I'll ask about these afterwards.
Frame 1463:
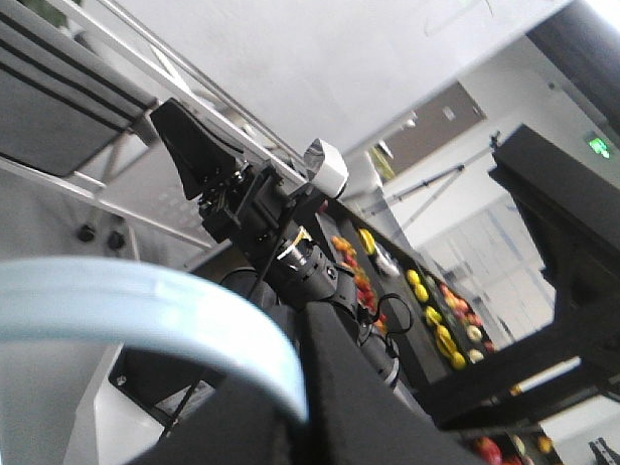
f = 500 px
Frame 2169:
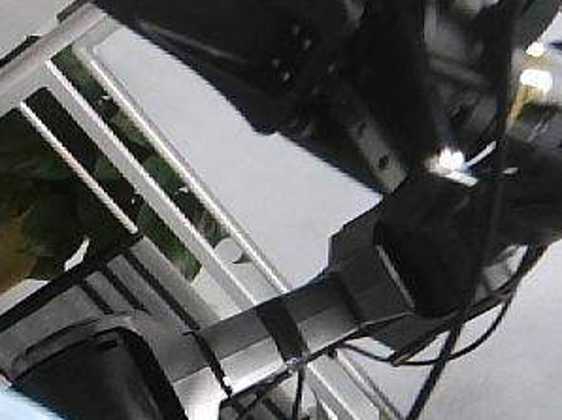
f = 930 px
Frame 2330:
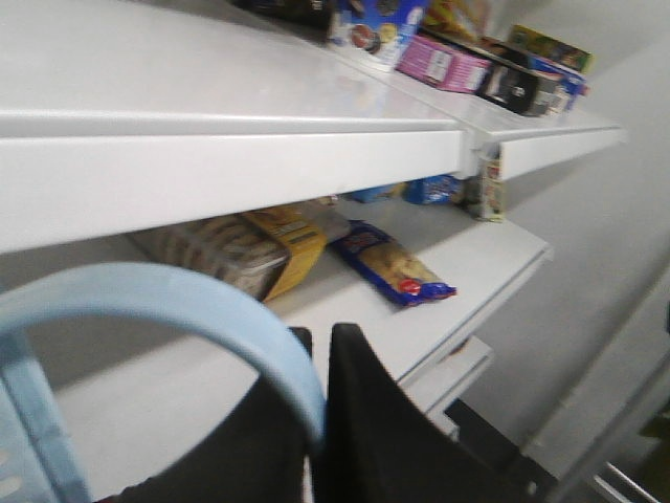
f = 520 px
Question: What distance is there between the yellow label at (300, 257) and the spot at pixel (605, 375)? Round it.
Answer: It comes to 112 centimeters.

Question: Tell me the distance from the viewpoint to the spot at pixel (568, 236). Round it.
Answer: 136 centimeters, roughly.

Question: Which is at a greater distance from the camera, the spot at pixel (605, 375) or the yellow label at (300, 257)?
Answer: the spot at pixel (605, 375)

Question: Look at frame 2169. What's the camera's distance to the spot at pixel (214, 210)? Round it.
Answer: The camera is 116 centimeters from the spot at pixel (214, 210).

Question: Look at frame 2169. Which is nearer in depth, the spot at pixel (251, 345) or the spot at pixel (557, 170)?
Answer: The spot at pixel (557, 170) is closest.

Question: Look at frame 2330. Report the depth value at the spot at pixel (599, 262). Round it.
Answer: Roughly 133 centimeters from the viewpoint.

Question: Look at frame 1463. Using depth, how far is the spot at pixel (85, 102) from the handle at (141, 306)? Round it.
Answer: Straight line: 102 centimeters.

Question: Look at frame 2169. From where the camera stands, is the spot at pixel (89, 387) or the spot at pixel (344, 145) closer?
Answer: The closer one is the spot at pixel (344, 145).

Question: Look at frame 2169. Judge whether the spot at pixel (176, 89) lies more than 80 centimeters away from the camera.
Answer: yep

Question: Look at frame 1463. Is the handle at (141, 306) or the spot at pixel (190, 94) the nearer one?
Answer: The handle at (141, 306) is nearer.

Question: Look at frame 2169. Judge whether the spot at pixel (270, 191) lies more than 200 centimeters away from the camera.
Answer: nope

